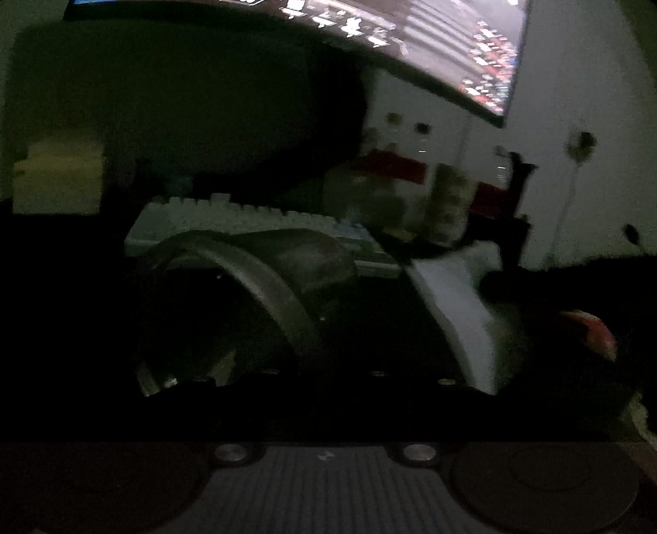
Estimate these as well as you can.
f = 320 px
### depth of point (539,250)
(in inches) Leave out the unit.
37.7

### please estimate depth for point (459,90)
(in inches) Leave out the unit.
14.4

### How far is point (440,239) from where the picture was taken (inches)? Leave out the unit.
23.7

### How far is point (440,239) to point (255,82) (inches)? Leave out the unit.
18.2

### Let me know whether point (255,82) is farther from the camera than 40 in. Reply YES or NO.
NO.

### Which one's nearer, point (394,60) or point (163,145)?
point (394,60)

